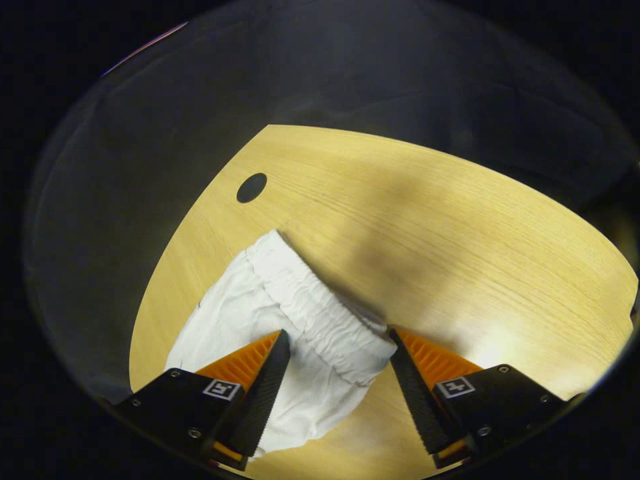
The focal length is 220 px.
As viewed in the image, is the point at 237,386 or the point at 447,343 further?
the point at 447,343

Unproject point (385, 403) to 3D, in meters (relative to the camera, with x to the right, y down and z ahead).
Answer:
(0.042, 0.129, 0.101)

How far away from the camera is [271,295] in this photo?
0.529ft

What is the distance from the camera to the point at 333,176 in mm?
221

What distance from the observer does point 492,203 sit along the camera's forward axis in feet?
0.45

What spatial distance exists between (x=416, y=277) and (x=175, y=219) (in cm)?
39.2

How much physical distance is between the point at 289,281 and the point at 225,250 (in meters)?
0.12

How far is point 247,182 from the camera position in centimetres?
28.6

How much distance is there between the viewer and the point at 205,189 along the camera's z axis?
34.9cm

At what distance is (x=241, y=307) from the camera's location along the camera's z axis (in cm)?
16.6

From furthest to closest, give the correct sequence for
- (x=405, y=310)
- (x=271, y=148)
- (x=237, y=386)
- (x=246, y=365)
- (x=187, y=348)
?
(x=271, y=148), (x=187, y=348), (x=405, y=310), (x=246, y=365), (x=237, y=386)

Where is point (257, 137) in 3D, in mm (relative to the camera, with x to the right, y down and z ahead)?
(-125, -227, 361)

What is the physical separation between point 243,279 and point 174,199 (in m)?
0.26

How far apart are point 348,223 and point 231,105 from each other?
0.34 meters

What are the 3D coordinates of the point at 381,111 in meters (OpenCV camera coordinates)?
(0.133, -0.337, 0.395)

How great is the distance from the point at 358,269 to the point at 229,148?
351mm

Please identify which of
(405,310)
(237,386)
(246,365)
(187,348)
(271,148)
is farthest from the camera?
(271,148)

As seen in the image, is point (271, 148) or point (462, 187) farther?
point (271, 148)

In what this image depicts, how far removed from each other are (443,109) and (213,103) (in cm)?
51.2

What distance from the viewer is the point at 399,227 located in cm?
16.4

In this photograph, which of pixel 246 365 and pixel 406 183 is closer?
pixel 246 365

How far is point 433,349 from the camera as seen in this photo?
0.305 ft

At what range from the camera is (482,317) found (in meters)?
0.11
